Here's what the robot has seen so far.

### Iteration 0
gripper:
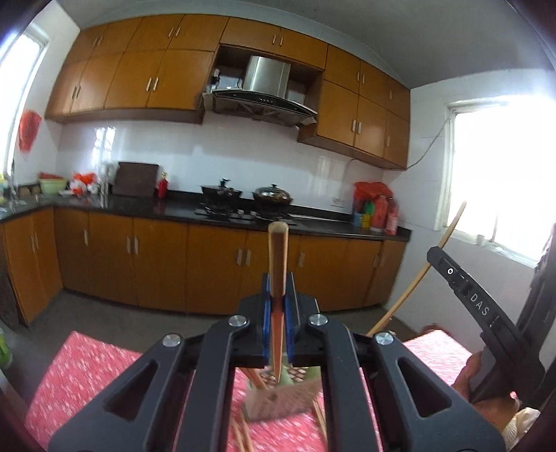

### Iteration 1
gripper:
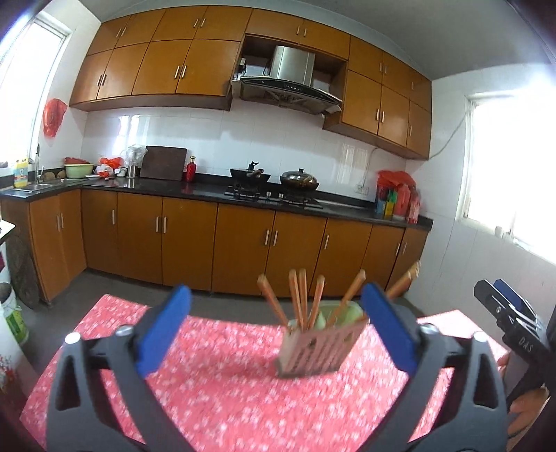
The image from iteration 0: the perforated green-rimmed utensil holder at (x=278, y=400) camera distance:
26 cm
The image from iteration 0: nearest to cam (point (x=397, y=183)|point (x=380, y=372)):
point (x=380, y=372)
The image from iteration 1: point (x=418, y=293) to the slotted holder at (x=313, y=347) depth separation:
143 cm
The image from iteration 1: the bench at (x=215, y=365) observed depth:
33 cm
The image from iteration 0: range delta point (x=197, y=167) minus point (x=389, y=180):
-45 cm
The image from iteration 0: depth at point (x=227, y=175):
179 cm
